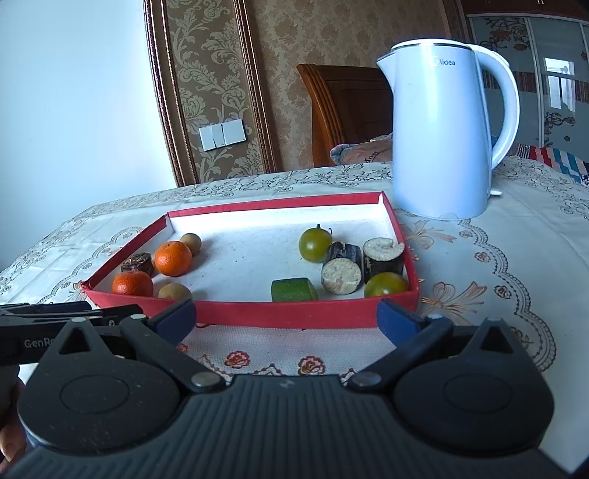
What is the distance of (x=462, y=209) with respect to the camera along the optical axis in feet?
0.982

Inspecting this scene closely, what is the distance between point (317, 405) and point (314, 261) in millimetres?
216

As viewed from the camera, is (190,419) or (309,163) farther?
(309,163)

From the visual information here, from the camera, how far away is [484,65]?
0.797 feet

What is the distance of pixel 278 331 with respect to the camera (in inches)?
7.79

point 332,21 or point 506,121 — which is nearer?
point 506,121

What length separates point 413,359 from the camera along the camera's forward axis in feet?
0.205

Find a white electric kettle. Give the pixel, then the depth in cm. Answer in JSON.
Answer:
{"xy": [445, 125], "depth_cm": 27.2}

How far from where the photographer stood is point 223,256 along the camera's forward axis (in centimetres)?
31.4

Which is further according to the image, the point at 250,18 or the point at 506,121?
the point at 250,18

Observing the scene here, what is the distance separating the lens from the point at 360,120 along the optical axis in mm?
1225

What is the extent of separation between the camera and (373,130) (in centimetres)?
127.4

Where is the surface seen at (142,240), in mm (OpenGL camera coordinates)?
(-196, -10, -342)

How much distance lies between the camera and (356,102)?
3.951 ft

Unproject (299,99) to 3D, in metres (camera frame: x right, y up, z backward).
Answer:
(0.064, 0.611, -1.159)

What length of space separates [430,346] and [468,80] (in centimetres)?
33.1

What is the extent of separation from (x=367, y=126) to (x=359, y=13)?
0.768m

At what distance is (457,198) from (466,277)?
0.135m

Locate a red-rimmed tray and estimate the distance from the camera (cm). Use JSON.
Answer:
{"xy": [295, 313], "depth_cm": 18.4}
